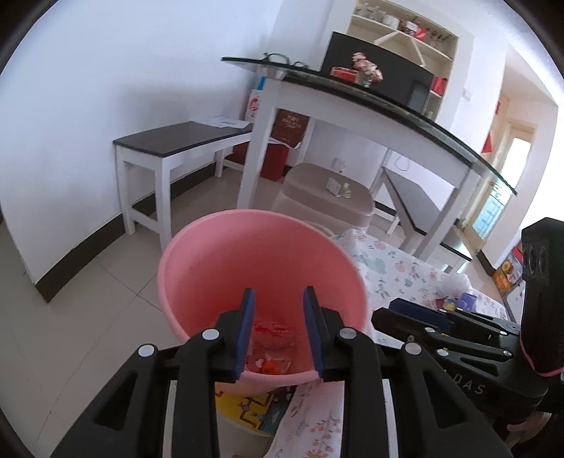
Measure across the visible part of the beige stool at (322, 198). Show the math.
Real span ~ 25.4 cm
Endpoints: (283, 183), (371, 217)
Span in the image = sqrt((371 - 283)**2 + (217 - 183)**2) = 94 px
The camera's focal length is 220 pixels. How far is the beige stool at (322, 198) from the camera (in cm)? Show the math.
Distance from the camera = focal length * real span / span in the image = 220 * 25.4 / 94 = 59.4 cm
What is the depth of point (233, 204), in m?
1.304
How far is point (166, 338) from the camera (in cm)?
57.6
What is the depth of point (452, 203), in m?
0.479
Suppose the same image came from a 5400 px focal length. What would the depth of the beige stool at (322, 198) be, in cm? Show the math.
Distance from the camera = focal length * real span / span in the image = 5400 * 25.4 / 94 = 1459.1 cm
